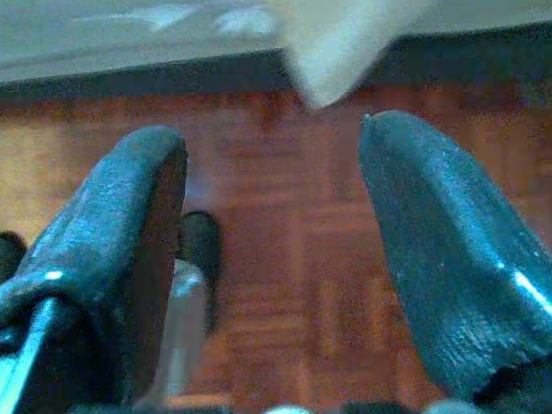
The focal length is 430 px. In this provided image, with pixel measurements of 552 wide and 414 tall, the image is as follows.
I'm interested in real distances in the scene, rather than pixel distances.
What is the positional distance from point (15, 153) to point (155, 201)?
2.213ft

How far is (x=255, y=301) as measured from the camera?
68.2 centimetres

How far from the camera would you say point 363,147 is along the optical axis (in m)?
0.100

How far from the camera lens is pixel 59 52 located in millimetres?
326

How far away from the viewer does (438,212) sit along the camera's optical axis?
0.066 m

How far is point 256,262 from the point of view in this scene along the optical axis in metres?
0.675

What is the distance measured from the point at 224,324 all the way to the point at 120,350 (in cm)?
64.9

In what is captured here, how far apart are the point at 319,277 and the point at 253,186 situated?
17.8cm

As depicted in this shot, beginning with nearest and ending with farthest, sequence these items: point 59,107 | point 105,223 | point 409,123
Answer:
1. point 105,223
2. point 409,123
3. point 59,107

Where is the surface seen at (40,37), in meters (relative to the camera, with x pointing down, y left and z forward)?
(-0.121, 0.170, 0.297)

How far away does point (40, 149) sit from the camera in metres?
0.627

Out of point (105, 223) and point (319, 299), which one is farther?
point (319, 299)

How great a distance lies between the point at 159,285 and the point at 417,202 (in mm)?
46

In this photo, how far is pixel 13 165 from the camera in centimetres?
62.9

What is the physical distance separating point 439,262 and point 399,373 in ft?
2.344

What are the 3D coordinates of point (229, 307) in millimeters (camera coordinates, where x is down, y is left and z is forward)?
(159, 76, 682)

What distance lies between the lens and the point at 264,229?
0.668 m

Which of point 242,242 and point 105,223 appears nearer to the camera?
point 105,223

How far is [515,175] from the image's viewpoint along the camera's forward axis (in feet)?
2.250

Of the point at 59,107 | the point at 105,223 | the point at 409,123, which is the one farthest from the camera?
the point at 59,107

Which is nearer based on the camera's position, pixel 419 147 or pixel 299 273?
pixel 419 147

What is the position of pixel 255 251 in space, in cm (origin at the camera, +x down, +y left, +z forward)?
(7.0, 3.5, 67.2)

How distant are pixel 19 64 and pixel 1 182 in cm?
36.6
